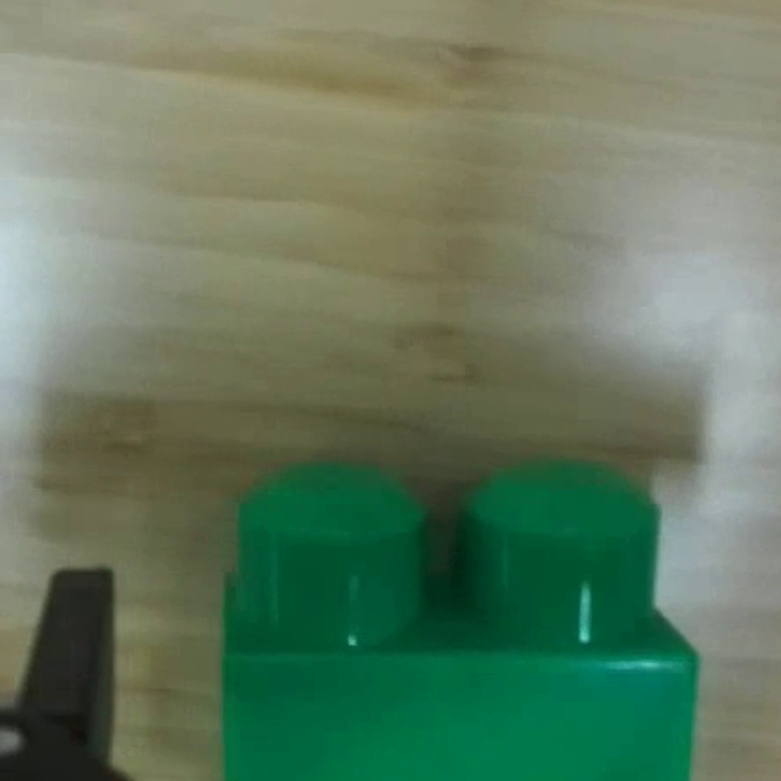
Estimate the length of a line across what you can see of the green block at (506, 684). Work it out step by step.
Physical size: about 6.6 cm
Edge pixels: (220, 686), (696, 683)
Size in pixels = sqrt((696 - 220)^2 + (686 - 683)^2) = 476 px
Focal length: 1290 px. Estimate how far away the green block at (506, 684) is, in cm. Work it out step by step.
Distance from the camera = focal length * physical size / size in pixels = 1290 * 6.6 / 476 = 17.9 cm
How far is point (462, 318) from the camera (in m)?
0.203
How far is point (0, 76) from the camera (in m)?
0.190
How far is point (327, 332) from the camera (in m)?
0.203
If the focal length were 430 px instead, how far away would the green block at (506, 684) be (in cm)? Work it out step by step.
Distance from the camera = focal length * physical size / size in pixels = 430 * 6.6 / 476 = 6.0 cm
